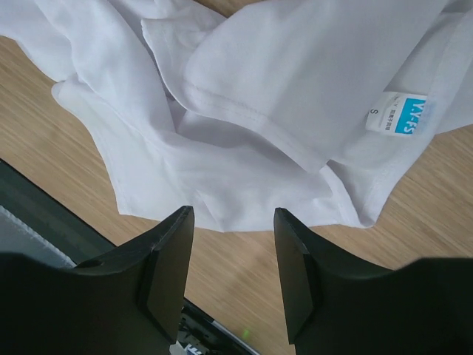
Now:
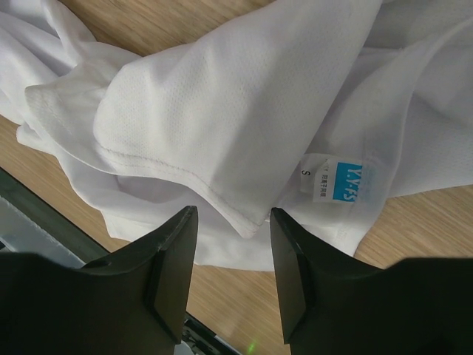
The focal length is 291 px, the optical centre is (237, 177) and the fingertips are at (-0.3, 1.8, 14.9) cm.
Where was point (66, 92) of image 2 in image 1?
[180, 26]
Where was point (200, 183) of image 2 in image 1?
[275, 127]
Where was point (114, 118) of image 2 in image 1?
[217, 56]
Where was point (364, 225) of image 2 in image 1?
[407, 163]
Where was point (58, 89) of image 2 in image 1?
[175, 22]
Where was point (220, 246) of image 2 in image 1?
[260, 202]
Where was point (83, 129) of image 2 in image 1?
[181, 64]
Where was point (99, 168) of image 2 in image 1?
[184, 105]
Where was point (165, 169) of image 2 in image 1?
[243, 113]
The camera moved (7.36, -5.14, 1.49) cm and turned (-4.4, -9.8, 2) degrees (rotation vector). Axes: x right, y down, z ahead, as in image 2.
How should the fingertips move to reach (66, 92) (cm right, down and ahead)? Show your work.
Same point in image 1: (180, 26)
Lens distortion: small
Corrected for the turn = (180, 26) rotated by (4.4, 9.8, -2) degrees = (223, 1)
Parallax in x = 223 - 66 = 157 px
Pixels from centre = 223 - 237 = -14 px
Depth = (focal length × move right - pixels from centre × move ahead) / parallax = (291 × 7.36 - (-14) × 1.49) / 157 = (2141.76 - (-20.86)) / 157 = 2162.62 / 157 = 13.8 cm
Right of the camera ≈ -8.3 cm
Down from the camera ≈ -4.1 cm
Offset = (right, down, depth) - fingertips = (-8.3, -4.1, 13.8) - (-0.3, 1.8, 14.9) = (-8.0, -5.9, -1.1) cm
Between the fingers? no
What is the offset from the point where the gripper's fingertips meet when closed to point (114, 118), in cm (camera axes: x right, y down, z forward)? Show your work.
Same point in image 1: (217, 56)
Lens distortion: small
Corrected for the turn = (217, 56) rotated by (4.4, 9.8, -2) degrees = (262, 29)
Parallax in x = 262 - 114 = 148 px
Pixels from centre = 262 - 237 = 25 px
Depth = (focal length × move right - pixels from centre × move ahead) / parallax = (291 × 7.36 - 25 × 1.49) / 148 = (2141.76 - 37.25) / 148 = 2104.51 / 148 = 14.2 cm
Right of the camera = (x - centre x) × depth / focal length = (114 - 237) × 14.2 / 291 = -6.0 cm
Down from the camera = (y - centre y) × depth / focal length = (118 - 177) × 14.2 / 291 = -2.9 cm
Offset = (right, down, depth) - fingertips = (-6.0, -2.9, 14.2) - (-0.3, 1.8, 14.9) = (-5.7, -4.7, -0.7) cm
Between the fingers? no
